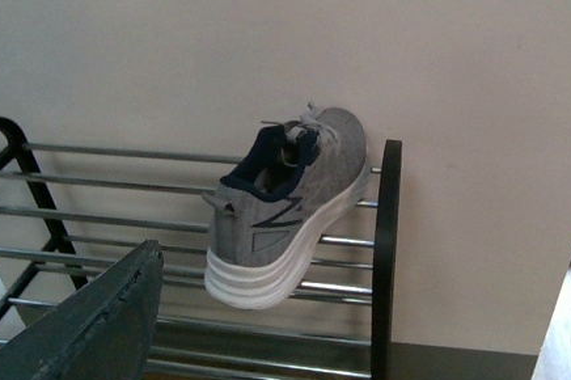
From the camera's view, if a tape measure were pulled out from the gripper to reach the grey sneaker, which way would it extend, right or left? left
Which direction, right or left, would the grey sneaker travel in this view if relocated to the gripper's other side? right
